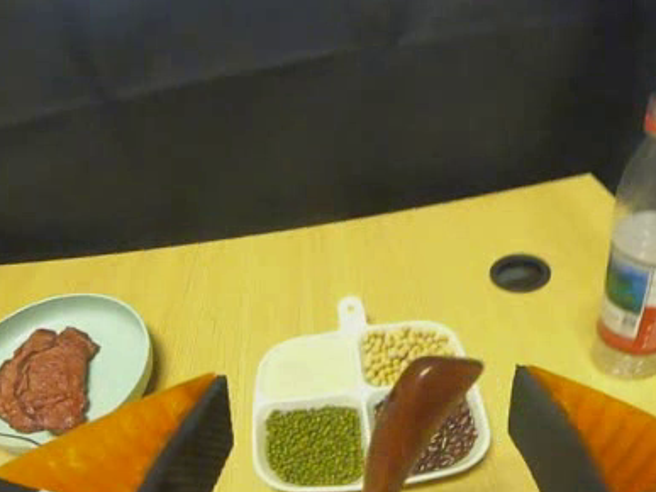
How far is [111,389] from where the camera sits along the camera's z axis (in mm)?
400

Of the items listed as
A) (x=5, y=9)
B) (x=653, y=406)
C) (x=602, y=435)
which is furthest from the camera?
(x=5, y=9)

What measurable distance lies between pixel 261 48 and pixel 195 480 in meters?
0.499

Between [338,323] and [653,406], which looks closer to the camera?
[653,406]

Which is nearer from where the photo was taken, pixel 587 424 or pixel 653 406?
pixel 587 424

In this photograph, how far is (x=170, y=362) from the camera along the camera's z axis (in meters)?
0.434

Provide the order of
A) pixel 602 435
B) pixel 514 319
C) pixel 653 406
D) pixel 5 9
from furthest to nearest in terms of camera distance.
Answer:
pixel 5 9
pixel 514 319
pixel 653 406
pixel 602 435

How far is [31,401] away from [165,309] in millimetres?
165

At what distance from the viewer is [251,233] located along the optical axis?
25.27 inches

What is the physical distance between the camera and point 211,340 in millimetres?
449

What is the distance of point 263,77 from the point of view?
537mm

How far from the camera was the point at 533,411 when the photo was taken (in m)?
0.132

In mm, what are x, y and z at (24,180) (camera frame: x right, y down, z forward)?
(-377, -75, 593)

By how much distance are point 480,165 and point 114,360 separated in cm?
45.4

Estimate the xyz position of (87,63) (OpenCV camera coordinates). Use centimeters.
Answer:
(-26.8, -21.4, 51.9)

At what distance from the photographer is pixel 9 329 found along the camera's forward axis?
0.468 m

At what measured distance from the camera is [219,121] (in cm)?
56.3

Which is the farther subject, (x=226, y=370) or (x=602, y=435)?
(x=226, y=370)

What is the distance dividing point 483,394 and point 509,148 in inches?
14.08

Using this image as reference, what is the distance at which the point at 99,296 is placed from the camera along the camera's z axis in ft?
1.573

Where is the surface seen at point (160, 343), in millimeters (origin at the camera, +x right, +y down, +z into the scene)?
(-146, 101, 455)

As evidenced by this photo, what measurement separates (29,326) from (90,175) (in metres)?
0.219

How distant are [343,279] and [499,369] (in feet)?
0.576
